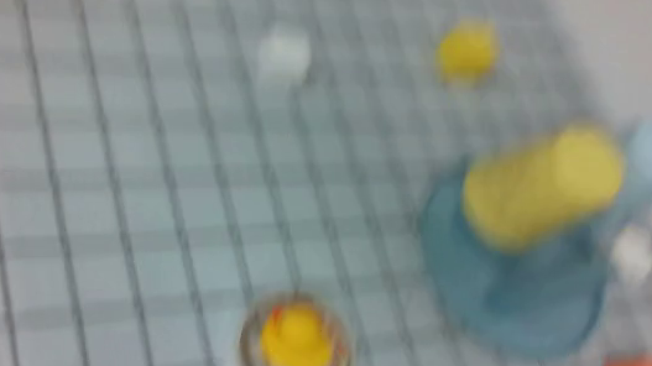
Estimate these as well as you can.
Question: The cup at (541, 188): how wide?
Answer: 6.0 centimeters

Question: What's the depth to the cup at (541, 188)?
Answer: 48.3 centimeters

